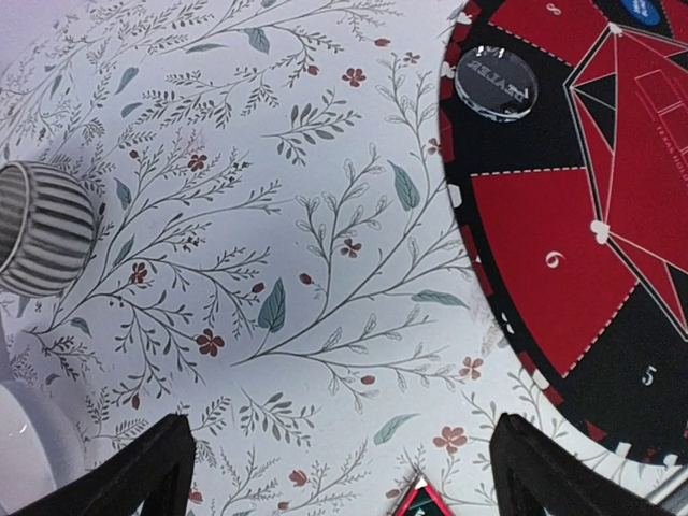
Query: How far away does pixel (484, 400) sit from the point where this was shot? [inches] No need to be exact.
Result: 8
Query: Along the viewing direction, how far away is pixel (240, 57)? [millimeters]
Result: 257
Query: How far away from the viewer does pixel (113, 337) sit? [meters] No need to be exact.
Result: 0.23
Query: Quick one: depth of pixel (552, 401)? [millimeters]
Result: 190
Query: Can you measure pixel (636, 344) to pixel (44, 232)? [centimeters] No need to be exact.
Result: 40
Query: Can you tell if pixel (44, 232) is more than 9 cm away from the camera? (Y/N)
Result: Y
